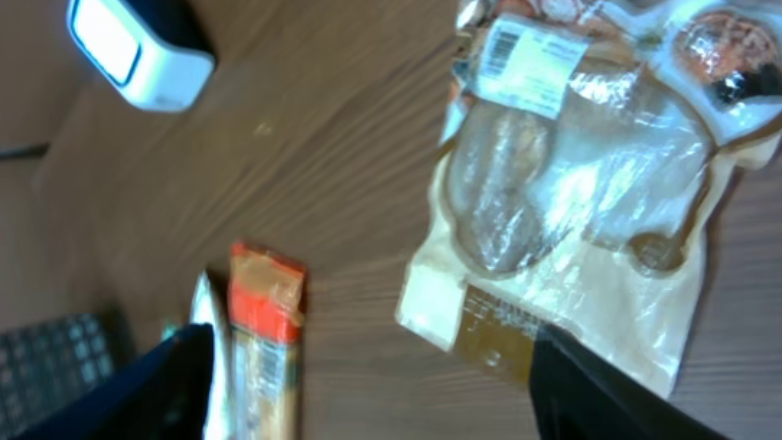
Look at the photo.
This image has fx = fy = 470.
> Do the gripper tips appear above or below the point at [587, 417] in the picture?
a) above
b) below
a)
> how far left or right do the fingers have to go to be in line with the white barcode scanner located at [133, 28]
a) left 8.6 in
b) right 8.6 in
a)
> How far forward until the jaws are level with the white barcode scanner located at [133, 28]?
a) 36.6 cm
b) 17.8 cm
a)
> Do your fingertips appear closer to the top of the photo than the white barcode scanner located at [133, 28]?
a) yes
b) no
b)
